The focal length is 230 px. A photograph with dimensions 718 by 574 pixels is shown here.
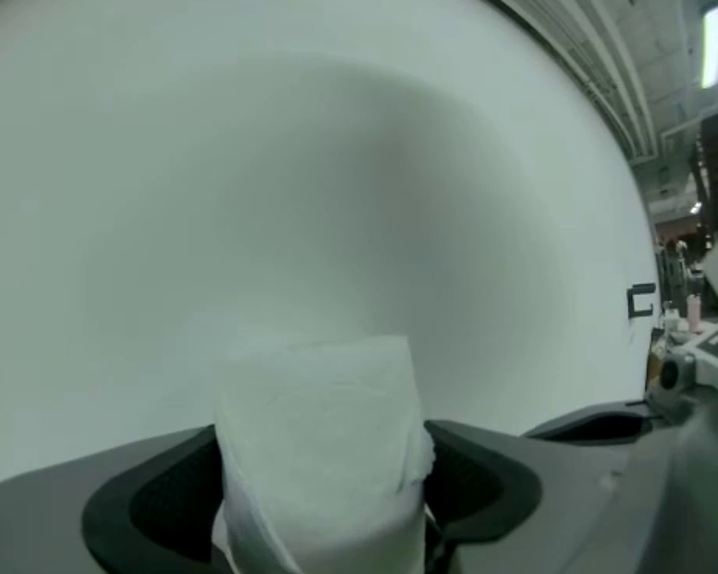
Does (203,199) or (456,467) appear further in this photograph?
(203,199)

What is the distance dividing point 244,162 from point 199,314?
0.106m

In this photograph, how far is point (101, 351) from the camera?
0.083 m

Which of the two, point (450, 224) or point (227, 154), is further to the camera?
point (450, 224)

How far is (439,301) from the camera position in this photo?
18.7 centimetres

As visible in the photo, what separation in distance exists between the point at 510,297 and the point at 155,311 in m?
0.301

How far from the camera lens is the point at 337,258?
15.5cm

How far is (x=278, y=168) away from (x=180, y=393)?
0.158 metres

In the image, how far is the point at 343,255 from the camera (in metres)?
0.157

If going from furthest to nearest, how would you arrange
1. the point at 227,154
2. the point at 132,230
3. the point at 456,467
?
the point at 227,154 > the point at 132,230 > the point at 456,467

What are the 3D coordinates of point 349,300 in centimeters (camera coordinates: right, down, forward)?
(-0.6, 0.9, 15.4)

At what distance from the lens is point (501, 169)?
268mm

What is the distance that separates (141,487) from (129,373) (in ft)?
0.314

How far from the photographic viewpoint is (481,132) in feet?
0.879

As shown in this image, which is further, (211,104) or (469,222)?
(469,222)

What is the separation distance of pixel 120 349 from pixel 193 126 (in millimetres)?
161

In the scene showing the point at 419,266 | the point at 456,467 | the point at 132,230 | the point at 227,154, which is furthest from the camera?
the point at 419,266

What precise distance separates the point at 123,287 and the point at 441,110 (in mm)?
341

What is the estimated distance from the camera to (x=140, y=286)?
0.100m

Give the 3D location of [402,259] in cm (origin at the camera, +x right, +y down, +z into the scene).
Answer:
(3.2, -2.0, 17.7)

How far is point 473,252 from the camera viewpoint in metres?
0.214

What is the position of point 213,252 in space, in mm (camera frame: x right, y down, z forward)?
(-85, -23, 122)

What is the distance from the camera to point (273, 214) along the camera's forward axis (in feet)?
0.465
